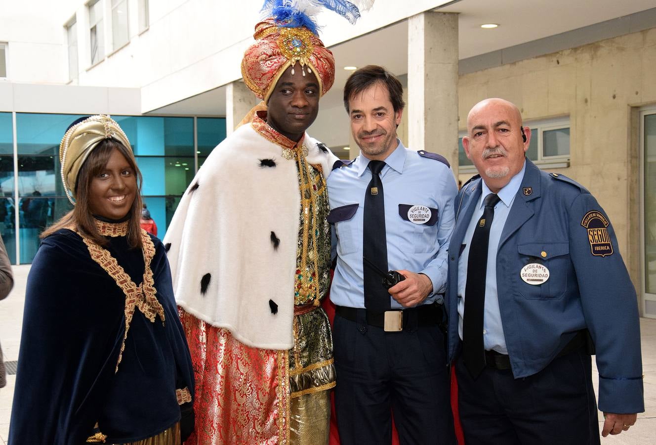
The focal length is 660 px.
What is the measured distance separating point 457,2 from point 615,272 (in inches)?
202

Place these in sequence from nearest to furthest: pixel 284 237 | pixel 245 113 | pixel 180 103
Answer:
pixel 284 237
pixel 245 113
pixel 180 103

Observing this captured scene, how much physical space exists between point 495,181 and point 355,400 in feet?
3.75

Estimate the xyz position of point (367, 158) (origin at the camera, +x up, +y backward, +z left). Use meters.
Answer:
(0.30, -3.15, -0.19)

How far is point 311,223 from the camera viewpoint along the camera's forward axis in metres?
3.10

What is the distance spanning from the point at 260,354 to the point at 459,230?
3.45 feet

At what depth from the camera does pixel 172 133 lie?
59.5 feet

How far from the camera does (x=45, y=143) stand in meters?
17.4

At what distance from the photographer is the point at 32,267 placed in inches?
88.1

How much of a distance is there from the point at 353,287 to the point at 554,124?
7406mm

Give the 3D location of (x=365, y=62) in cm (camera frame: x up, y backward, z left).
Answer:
(257, -1060, -60)

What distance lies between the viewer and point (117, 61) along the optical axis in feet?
63.7

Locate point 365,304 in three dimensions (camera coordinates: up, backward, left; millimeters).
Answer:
(-367, -2951, -169)

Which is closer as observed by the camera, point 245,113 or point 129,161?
point 129,161

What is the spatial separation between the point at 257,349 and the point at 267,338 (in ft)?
0.29

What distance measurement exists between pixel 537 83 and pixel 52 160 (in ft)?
43.6

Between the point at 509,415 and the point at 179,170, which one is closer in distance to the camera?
the point at 509,415

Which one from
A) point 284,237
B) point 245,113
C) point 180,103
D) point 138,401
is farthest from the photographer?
point 180,103

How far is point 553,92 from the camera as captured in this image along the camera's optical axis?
9281 mm

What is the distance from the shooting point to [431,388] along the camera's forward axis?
289cm

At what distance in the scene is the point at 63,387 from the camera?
2197mm

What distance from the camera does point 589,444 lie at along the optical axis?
2.60m

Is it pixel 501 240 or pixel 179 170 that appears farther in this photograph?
pixel 179 170
